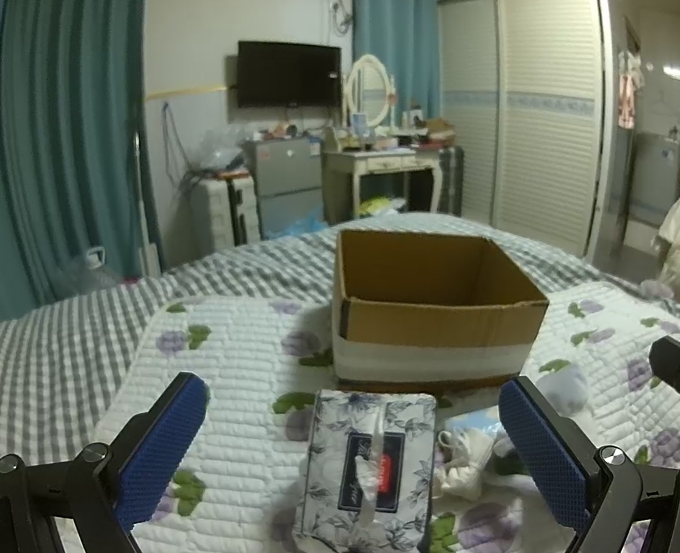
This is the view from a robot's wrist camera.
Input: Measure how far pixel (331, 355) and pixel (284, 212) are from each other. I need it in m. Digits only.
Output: 1.61
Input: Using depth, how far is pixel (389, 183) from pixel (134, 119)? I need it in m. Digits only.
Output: 1.80
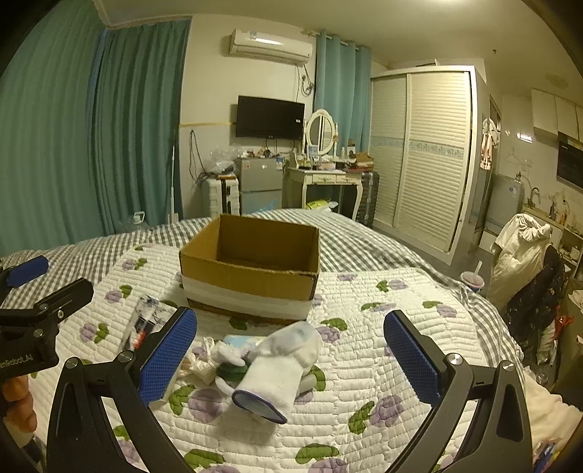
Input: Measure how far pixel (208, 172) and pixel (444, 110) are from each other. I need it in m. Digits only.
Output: 2.34
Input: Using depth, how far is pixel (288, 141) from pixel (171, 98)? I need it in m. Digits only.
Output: 1.32
